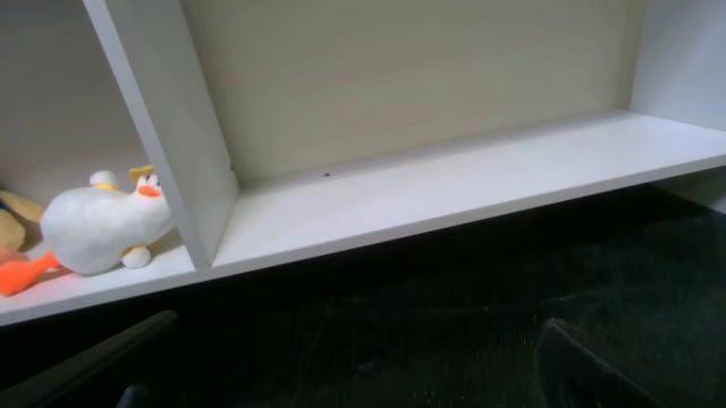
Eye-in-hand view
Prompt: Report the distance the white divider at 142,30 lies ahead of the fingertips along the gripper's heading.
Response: 22.8 cm

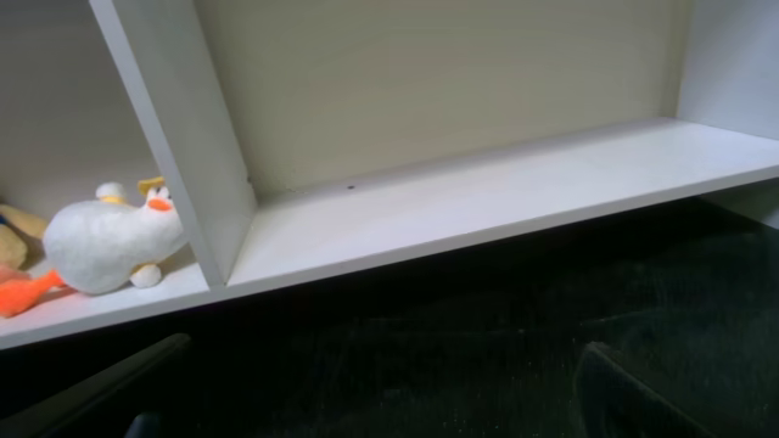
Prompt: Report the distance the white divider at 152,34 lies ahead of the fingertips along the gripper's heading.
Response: 22.6 cm

